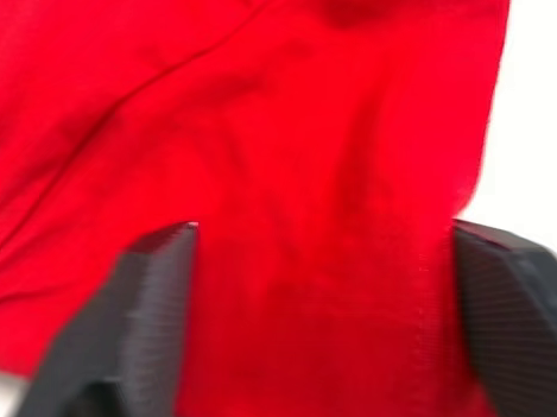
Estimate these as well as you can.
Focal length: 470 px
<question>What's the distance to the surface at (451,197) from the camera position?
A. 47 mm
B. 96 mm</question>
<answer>B</answer>
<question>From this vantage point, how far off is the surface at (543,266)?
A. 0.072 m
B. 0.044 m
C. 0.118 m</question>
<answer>A</answer>
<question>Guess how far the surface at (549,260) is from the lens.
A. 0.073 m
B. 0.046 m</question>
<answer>A</answer>
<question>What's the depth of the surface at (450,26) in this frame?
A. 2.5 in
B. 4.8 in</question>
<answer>B</answer>
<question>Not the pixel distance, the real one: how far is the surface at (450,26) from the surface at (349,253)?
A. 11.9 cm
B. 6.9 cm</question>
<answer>B</answer>
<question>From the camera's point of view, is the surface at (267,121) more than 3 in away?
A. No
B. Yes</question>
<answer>B</answer>
